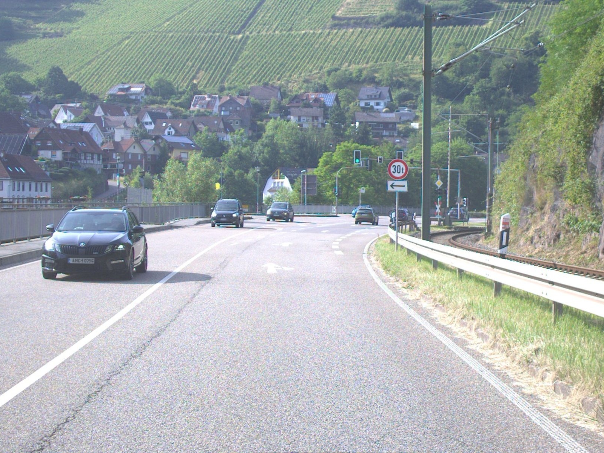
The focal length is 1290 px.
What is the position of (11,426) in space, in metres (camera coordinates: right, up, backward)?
(-2.03, -1.39, -9.08)

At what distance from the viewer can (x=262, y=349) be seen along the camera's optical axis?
1388 cm

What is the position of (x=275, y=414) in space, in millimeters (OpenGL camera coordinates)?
(-199, -1374, -9535)

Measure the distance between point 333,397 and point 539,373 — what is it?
2.06 m

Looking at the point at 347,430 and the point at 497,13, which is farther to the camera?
the point at 497,13

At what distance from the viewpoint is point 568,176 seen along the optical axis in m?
52.7

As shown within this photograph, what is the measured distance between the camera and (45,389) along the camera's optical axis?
10.8 metres

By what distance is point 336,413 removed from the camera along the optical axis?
31.4 feet

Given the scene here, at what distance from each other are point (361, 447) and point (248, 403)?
1982 mm

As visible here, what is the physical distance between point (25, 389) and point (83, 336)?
435cm

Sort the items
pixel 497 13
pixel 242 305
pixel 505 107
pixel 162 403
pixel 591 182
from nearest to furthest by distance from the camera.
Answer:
1. pixel 162 403
2. pixel 242 305
3. pixel 497 13
4. pixel 591 182
5. pixel 505 107

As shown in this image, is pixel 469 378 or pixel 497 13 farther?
pixel 497 13

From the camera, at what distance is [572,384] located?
10094 mm

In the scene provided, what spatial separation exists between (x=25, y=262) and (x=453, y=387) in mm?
22461

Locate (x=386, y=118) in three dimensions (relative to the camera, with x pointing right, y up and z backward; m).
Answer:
(2.40, 3.05, -36.63)

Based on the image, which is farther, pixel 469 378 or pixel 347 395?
pixel 469 378

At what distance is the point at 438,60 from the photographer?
3858 cm

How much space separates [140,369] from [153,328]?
407cm

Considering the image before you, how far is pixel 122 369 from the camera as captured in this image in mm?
12081

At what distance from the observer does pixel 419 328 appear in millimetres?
16175

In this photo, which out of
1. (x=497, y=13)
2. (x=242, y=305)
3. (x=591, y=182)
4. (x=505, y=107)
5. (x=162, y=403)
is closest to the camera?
(x=162, y=403)

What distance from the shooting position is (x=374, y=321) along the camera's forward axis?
17.3 meters

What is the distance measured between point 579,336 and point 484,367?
3.15 ft
